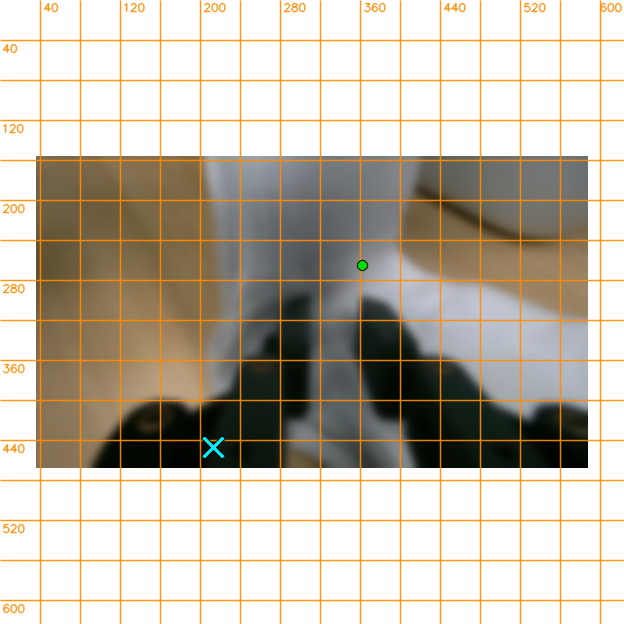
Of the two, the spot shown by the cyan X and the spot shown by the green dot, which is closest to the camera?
the spot shown by the cyan X
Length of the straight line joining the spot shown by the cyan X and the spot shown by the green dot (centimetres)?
approx. 7.8 cm
